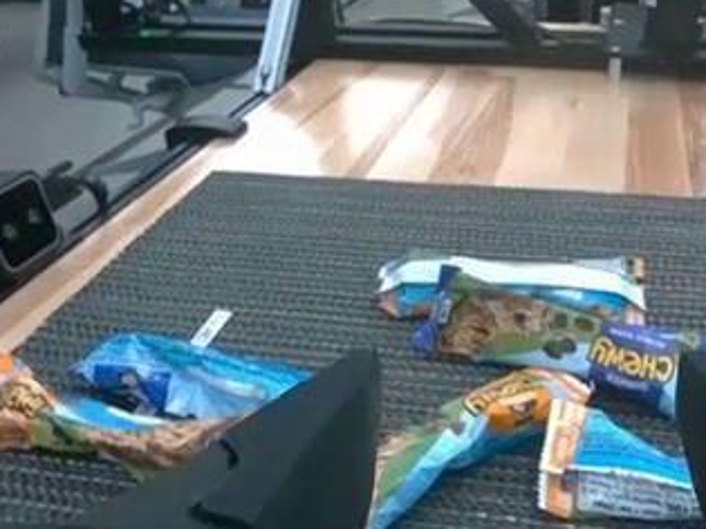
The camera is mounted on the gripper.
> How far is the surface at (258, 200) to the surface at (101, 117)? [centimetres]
about 249.8 cm
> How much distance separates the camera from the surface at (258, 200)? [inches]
about 19.4 in
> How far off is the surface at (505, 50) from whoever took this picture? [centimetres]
about 71.7 cm
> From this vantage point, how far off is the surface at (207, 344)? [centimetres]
about 35.9 cm
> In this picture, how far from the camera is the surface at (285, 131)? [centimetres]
about 60.1 cm
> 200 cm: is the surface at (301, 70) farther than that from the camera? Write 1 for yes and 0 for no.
0
